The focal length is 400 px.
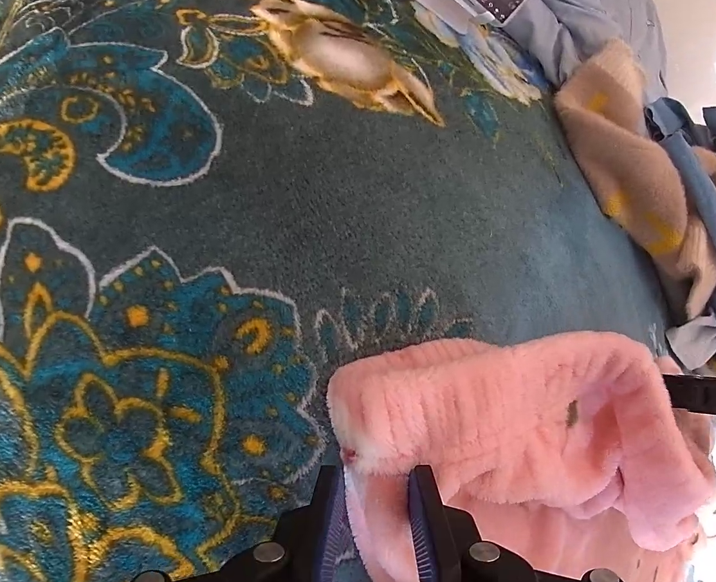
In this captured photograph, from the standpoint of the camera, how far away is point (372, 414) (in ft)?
0.381

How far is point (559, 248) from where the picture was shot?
0.260 metres

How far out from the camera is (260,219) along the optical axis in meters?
0.146

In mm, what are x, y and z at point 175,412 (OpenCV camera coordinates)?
(-56, 34, 108)

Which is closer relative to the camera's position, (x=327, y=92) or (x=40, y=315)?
(x=40, y=315)

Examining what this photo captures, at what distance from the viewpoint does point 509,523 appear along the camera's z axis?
152mm

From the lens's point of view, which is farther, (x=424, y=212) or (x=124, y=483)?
(x=424, y=212)

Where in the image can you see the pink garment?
(500, 427)

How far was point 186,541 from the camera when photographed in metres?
0.095

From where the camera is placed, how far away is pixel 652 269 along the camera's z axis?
1.257 ft

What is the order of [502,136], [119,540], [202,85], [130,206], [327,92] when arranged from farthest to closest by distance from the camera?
[502,136] > [327,92] > [202,85] > [130,206] > [119,540]

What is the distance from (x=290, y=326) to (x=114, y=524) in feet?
0.291

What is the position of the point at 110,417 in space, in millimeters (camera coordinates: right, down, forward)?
(-73, 33, 97)

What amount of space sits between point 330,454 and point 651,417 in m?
0.138

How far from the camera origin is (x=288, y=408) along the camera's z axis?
0.419 ft

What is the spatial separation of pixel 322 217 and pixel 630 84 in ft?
1.234

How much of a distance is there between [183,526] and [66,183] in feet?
0.395

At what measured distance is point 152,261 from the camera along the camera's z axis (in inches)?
4.68
